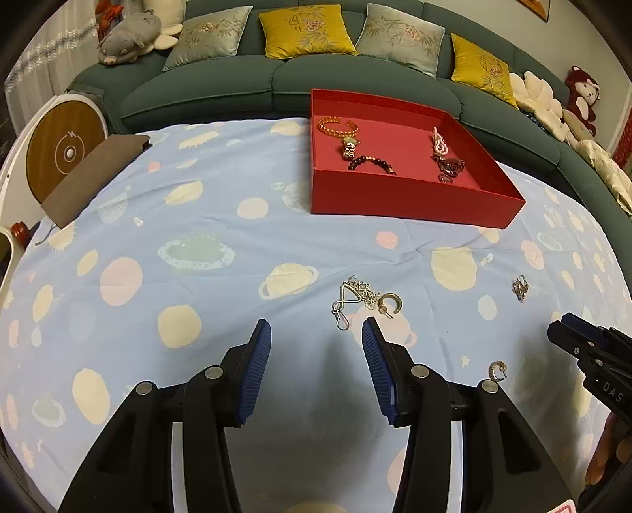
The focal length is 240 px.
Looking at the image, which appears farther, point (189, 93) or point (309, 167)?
point (189, 93)

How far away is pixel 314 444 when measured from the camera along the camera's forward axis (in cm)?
11.9

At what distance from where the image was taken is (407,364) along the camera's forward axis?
83 millimetres

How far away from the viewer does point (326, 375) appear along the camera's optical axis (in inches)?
5.72

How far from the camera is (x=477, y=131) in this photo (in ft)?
2.321

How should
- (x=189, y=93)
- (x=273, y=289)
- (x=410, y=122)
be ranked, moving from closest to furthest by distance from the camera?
(x=273, y=289)
(x=410, y=122)
(x=189, y=93)

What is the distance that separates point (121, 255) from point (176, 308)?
0.316 ft

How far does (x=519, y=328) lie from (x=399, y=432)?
0.151m

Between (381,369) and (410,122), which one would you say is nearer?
(381,369)

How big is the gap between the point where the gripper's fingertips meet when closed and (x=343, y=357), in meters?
0.038

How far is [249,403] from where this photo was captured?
0.244 feet

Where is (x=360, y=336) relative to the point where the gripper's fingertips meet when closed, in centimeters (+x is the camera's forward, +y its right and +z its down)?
(3.1, 2.9, 1.4)

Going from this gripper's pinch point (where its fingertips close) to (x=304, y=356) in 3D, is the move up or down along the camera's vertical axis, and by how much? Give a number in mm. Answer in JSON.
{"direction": "down", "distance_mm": 25}

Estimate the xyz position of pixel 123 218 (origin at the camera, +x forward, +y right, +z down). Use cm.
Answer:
(20.8, -21.8, -5.3)

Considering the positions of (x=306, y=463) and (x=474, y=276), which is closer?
(x=306, y=463)

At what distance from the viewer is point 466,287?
7.38 inches

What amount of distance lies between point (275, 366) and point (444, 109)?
0.975m

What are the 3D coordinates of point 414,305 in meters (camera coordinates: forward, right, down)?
(0.177, 0.075, 0.031)

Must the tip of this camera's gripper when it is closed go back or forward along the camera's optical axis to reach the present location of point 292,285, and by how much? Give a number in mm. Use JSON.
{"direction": "forward", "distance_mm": 50}

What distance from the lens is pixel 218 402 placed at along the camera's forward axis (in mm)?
65

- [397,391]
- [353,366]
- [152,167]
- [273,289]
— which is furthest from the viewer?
[152,167]

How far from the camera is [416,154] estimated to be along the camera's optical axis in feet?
1.005

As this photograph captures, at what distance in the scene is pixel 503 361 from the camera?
149mm

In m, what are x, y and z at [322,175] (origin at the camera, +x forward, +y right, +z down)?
(0.183, 0.004, -0.070)

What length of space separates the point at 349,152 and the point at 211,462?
300 mm

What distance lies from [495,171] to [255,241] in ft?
1.001

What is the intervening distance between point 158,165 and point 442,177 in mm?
382
